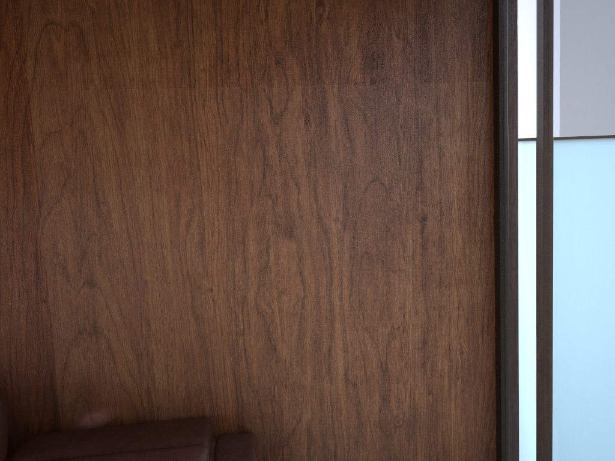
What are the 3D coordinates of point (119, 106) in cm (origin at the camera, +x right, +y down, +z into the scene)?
(-69, -44, 186)

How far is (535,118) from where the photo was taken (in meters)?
1.78

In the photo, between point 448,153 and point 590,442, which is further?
point 448,153

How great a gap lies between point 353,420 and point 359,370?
0.66 feet

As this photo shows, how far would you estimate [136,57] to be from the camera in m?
1.85

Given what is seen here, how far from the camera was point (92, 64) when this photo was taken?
1834 millimetres

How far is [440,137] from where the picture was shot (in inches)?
79.6

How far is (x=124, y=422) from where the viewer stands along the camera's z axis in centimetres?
197

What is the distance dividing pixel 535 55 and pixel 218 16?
1.09 metres

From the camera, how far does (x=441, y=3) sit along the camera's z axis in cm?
197

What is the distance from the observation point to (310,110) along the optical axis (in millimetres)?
1949

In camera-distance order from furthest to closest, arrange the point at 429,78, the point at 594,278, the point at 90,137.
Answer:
1. the point at 429,78
2. the point at 90,137
3. the point at 594,278

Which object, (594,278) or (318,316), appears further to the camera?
(318,316)

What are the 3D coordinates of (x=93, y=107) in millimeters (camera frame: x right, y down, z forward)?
(-771, -437, 1847)

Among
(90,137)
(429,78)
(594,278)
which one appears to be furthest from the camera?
(429,78)

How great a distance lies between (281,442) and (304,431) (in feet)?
0.31

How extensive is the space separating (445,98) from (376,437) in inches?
53.0

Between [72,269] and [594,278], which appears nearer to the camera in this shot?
[594,278]

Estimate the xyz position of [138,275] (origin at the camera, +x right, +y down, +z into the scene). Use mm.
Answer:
(-642, 153, 1923)

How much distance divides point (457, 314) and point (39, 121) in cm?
169

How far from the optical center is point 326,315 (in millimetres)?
2031

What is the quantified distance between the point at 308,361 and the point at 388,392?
346 millimetres

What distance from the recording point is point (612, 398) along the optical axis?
1.48 meters
